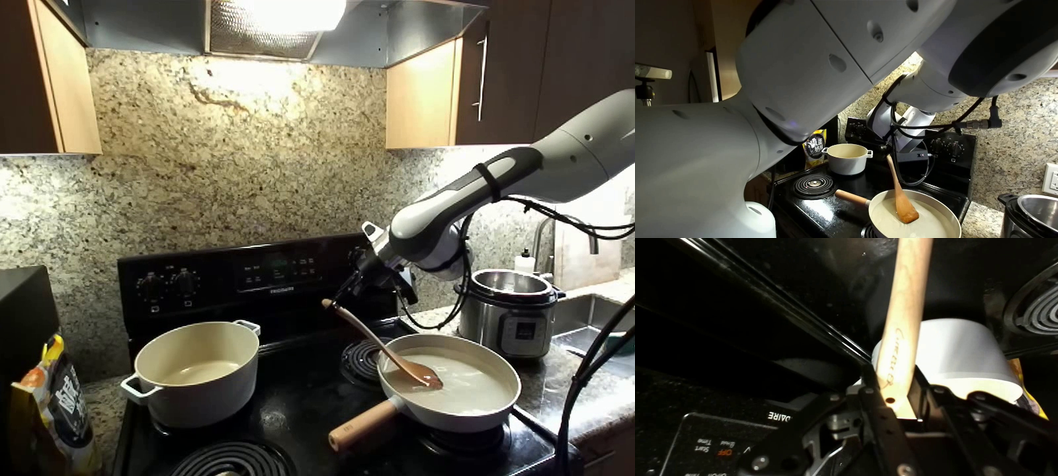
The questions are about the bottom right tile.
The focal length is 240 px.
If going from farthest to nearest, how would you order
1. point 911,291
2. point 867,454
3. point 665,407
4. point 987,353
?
point 987,353 > point 665,407 > point 911,291 > point 867,454

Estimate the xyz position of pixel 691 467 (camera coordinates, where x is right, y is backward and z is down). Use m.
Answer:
(-0.135, -0.210, 0.095)

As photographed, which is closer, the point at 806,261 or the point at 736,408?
the point at 736,408

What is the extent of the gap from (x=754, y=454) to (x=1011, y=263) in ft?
1.152

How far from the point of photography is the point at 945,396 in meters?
0.122

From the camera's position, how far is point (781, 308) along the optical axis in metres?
0.339

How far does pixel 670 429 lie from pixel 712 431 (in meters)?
0.035

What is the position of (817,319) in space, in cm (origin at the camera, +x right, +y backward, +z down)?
(-4.9, -39.2, -6.1)

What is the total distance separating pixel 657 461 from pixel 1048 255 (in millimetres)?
448

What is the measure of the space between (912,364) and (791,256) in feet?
0.689

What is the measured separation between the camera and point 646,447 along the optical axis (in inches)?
7.24

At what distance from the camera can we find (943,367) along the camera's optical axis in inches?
12.89

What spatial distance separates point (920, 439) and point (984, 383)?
12.50 inches

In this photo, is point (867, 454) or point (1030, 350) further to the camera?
point (1030, 350)

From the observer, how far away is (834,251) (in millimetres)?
278

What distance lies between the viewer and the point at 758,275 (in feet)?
0.996

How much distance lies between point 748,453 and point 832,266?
25.9 centimetres

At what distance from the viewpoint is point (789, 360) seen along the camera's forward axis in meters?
0.350

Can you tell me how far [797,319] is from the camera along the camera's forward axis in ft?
1.193

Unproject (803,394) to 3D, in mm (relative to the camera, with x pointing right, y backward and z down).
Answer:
(-66, -358, 55)

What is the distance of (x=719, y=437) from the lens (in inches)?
9.04

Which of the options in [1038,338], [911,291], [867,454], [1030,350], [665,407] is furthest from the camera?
[1030,350]

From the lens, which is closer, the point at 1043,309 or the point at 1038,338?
the point at 1043,309
